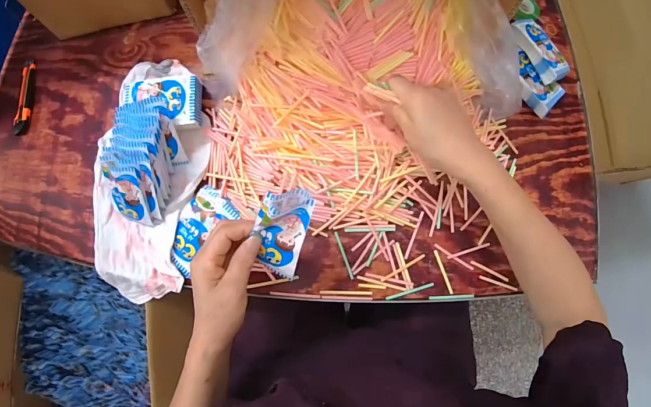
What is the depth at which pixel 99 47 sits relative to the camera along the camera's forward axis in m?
0.489

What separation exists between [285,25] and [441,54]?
0.203m

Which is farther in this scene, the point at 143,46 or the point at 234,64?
the point at 143,46

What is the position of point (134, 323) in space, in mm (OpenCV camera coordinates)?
(-349, 234, 581)

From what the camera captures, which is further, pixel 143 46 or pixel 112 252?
pixel 143 46

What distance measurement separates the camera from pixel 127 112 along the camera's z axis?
389 millimetres

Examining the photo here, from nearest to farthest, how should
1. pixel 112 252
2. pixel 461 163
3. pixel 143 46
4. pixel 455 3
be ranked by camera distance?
1. pixel 461 163
2. pixel 455 3
3. pixel 112 252
4. pixel 143 46

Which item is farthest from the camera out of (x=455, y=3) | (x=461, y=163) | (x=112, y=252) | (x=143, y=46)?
(x=143, y=46)

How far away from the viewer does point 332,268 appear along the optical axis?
0.444 metres

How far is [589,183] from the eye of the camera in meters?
0.451

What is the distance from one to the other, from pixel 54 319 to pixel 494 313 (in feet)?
3.935

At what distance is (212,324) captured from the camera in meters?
0.327

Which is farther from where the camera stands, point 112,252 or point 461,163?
point 112,252

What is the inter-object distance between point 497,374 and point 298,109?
3.538 feet

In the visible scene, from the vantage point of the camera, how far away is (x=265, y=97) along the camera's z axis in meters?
0.425

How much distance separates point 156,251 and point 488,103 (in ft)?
1.602

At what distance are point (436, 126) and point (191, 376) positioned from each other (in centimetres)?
35.7

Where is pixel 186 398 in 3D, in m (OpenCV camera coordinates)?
(-0.148, 0.219, 0.335)

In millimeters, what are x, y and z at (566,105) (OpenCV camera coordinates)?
(390, -141, 468)

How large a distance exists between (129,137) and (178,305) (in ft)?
0.752

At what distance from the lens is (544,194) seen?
44.8 centimetres

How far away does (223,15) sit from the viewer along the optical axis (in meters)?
0.342

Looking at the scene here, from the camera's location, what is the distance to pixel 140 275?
43.3cm
